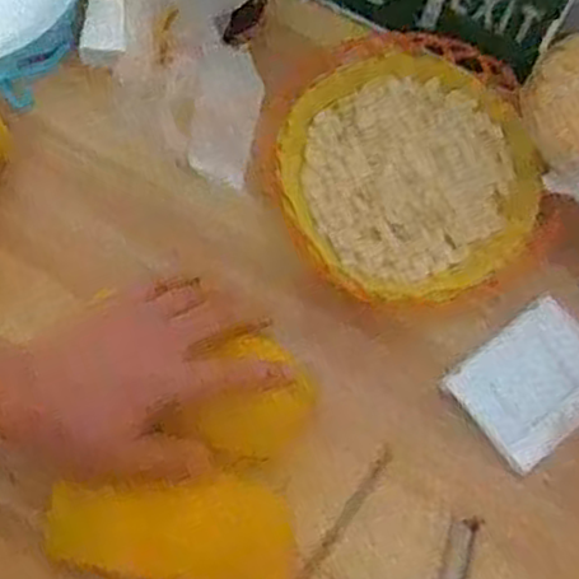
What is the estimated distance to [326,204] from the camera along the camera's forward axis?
26.78 inches

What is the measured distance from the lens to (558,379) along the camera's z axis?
0.646 m

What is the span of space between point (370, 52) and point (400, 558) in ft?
1.204

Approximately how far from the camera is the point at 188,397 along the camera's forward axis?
594 mm

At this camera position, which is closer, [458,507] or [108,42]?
[458,507]

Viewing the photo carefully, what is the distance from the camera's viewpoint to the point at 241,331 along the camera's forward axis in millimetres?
607

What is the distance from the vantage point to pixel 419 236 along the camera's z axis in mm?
673

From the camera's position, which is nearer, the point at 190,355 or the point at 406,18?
the point at 190,355

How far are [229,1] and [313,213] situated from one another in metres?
0.162

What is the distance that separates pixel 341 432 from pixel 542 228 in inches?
8.06

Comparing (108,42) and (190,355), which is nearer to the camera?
(190,355)

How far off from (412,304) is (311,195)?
10.7cm

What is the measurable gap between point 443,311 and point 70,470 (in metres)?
0.275

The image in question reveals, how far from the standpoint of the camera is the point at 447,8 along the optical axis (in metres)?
0.697

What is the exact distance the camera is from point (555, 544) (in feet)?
2.068

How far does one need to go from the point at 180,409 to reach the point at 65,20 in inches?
12.46

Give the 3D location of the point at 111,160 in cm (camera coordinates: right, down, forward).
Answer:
(-14.0, -10.1, 72.2)

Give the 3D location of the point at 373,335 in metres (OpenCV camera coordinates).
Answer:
(0.058, 0.032, 0.666)

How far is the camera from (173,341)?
0.600 metres

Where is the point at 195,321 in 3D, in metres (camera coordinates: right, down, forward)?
(-0.061, 0.021, 0.607)

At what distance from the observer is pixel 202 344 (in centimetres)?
59.9
